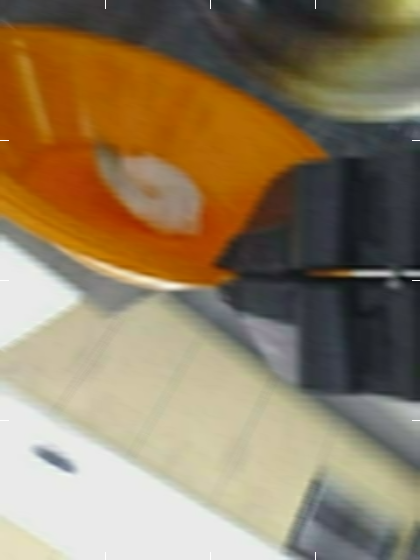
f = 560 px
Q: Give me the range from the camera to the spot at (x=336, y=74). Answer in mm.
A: 345 millimeters
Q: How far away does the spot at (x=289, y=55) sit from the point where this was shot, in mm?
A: 350 millimeters
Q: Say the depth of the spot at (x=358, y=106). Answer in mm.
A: 350 millimeters
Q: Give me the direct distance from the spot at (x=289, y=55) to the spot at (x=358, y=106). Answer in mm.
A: 53 millimeters
